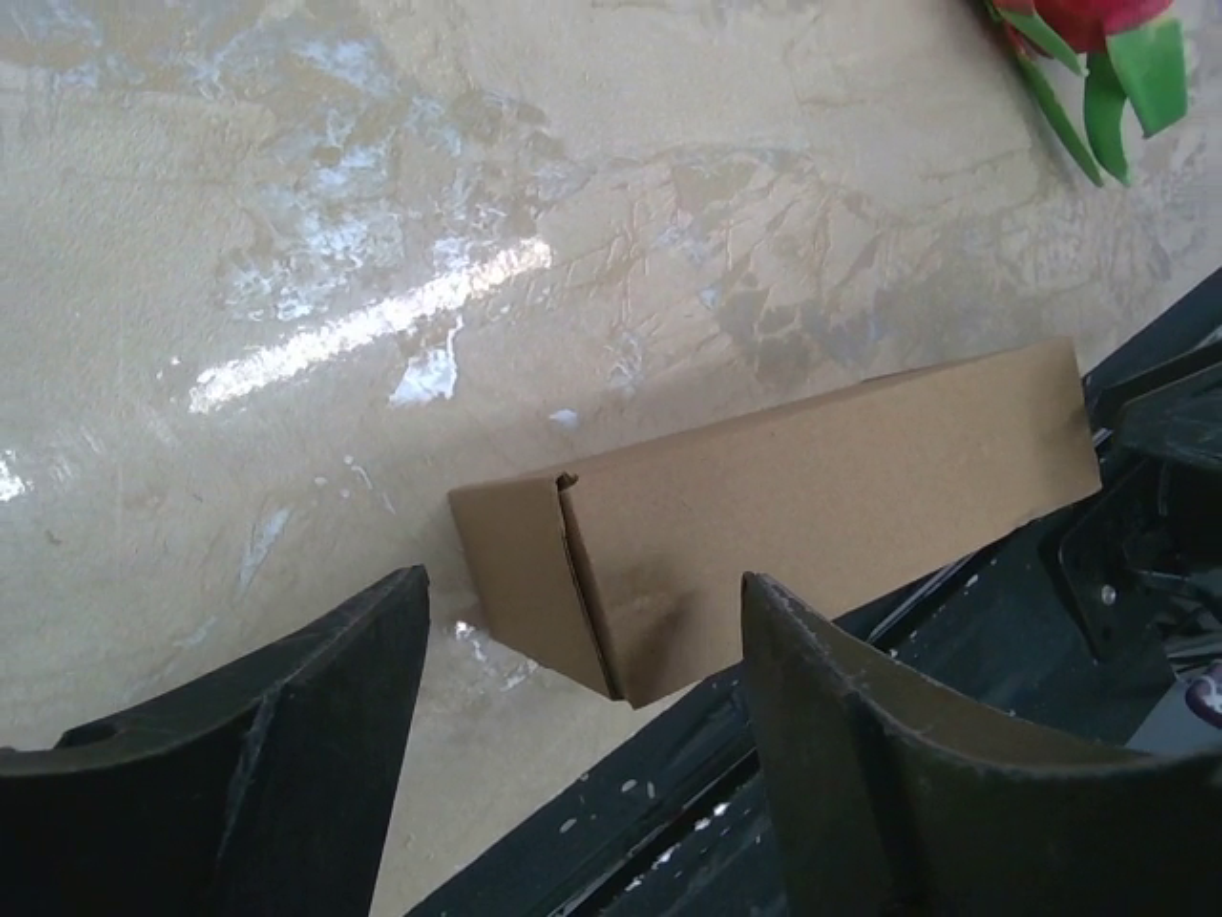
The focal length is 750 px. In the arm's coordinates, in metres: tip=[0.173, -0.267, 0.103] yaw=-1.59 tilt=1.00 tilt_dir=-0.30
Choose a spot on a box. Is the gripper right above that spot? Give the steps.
Box: at (608, 558)
Where the gripper would land: (546, 581)
Error right in the image ~ 0.008 m
Error up in the image ~ 0.006 m
Image right, in the arm's axes = (cos(yaw), sin(yaw)) = (cos(-1.59), sin(-1.59)) = (-0.019, -1.000)
Image up, in the arm's axes = (-sin(yaw), cos(yaw)) = (1.000, -0.019)
Move = error right * image right + error up * image up = 0.008 * (-0.019, -1.000) + 0.006 * (1.000, -0.019) = (0.006, -0.008) m
Target = tip + move = (0.173, -0.267) + (0.006, -0.008) = (0.179, -0.275) m
Distance to move = sqrt(0.006**2 + (-0.008)**2) = 0.010 m
Lined up (within 0.02 m)? 0.010 < 0.02, so yes
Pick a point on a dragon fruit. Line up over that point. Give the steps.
Dragon fruit: at (1131, 39)
Where the gripper would land: (546, 581)
Error right in the image ~ 0.277 m
Error up in the image ~ 0.231 m
Image right, in the arm's axes = (cos(yaw), sin(yaw)) = (cos(-1.59), sin(-1.59)) = (-0.019, -1.000)
Image up, in the arm's axes = (-sin(yaw), cos(yaw)) = (1.000, -0.019)
Move = error right * image right + error up * image up = 0.277 * (-0.019, -1.000) + 0.231 * (1.000, -0.019) = (0.226, -0.281) m
Target = tip + move = (0.173, -0.267) + (0.226, -0.281) = (0.399, -0.548) m
Distance to move = sqrt(0.226**2 + (-0.281)**2) = 0.361 m
Already lined up (within 0.02 m)? 0.361 >= 0.02, so no
